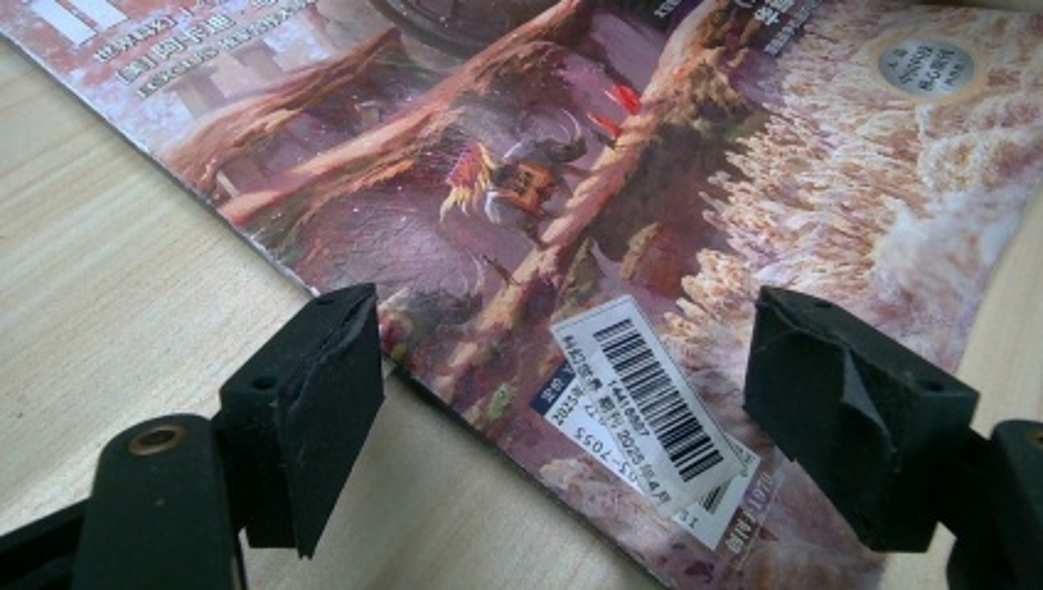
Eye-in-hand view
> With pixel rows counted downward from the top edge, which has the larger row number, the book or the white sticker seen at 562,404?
the white sticker
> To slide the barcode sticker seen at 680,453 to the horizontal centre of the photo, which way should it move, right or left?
left
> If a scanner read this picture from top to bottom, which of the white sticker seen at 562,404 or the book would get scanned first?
the book
